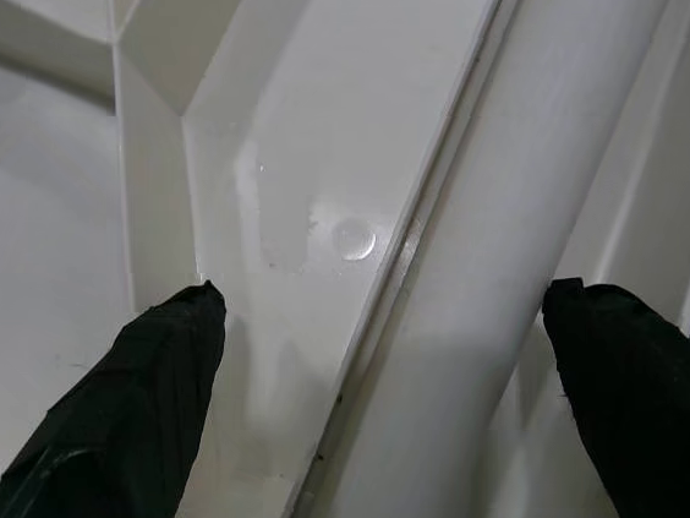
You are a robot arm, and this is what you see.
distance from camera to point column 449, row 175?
Estimated at 11.5 cm.
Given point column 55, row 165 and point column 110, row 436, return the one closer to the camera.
It's point column 110, row 436.
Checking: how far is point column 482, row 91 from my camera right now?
It's roughly 11.6 cm from the lens.
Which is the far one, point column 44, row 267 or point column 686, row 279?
That's point column 44, row 267.
